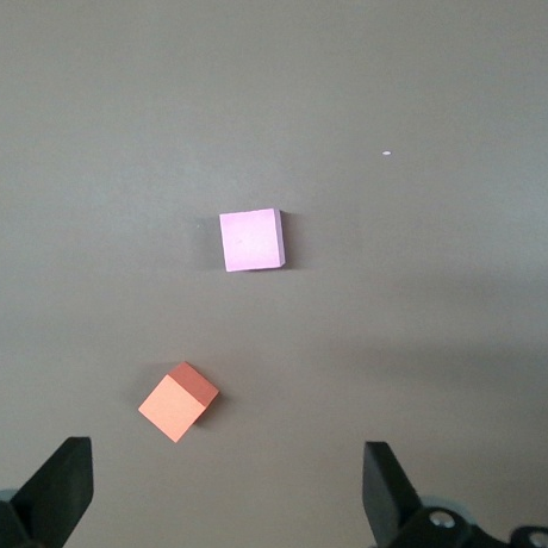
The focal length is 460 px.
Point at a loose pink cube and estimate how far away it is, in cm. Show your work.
Location: (254, 240)
Opposite edges: (221, 243), (282, 237)
Size in pixels = √((282 − 221)² + (243 − 237)²) = 61 px
Real size ≈ 6.6 cm
Depth = focal length × real size ÷ size in pixels = 460 × 6.6 ÷ 61 = 49.8 cm
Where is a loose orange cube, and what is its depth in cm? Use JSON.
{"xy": [179, 403], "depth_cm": 53.2}
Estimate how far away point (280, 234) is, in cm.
52.4
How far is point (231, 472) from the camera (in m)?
0.60
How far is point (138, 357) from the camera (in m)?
0.60
